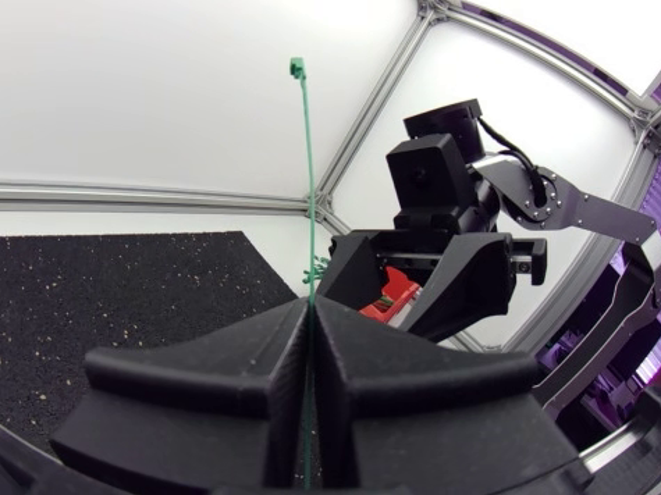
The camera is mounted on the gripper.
the spot at pixel x=418, y=35 distance from lens:
741 millimetres
the spot at pixel x=490, y=79 distance from lens:
678 millimetres
the spot at pixel x=113, y=28 distance from lens:
302 millimetres
